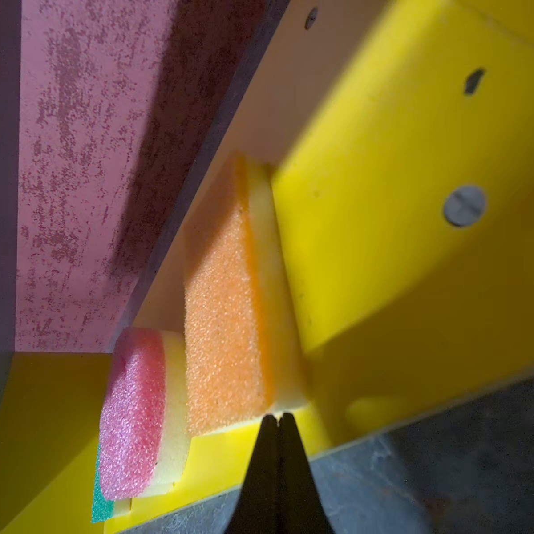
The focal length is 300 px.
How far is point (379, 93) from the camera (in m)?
0.105
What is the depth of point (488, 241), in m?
0.071
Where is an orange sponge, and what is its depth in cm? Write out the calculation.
Pixel: (222, 313)
Edge pixels: (226, 162), (247, 422)
Size in pixels = √((247 − 226)² + (422 − 162)²) = 261 px
Actual size ≈ 11.5 cm
Distance from the camera = focal length × actual size ÷ size in pixels = 300 × 11.5 ÷ 261 = 13.2 cm
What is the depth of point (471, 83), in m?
0.080
